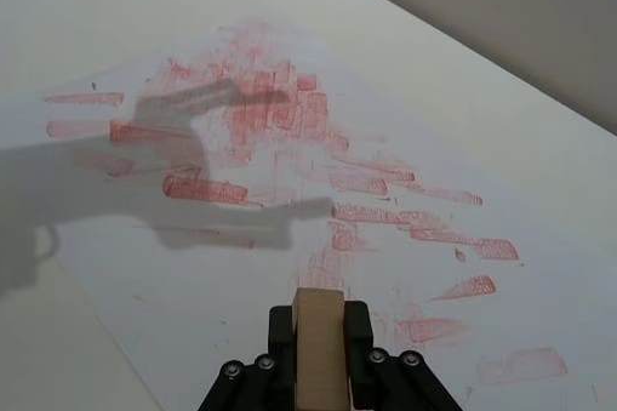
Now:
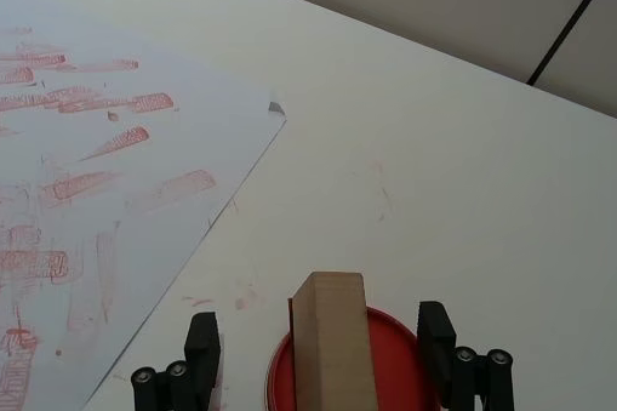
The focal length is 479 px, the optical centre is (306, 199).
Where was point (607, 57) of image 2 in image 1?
out of view
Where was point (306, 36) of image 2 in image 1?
out of view
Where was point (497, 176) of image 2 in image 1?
out of view
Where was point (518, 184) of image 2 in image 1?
out of view
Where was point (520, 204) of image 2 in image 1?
out of view
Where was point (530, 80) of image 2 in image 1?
out of view
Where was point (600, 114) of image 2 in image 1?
out of view
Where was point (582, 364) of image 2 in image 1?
out of view
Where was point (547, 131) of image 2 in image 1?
out of view
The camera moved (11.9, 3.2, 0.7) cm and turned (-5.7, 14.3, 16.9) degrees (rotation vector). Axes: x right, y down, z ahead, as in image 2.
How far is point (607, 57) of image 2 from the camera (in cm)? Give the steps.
In image 1: out of view, so can't triangulate
Depth by eye: about 28.6 cm
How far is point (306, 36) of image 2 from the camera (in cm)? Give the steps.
In image 1: out of view, so can't triangulate
Depth by eye: about 30.3 cm
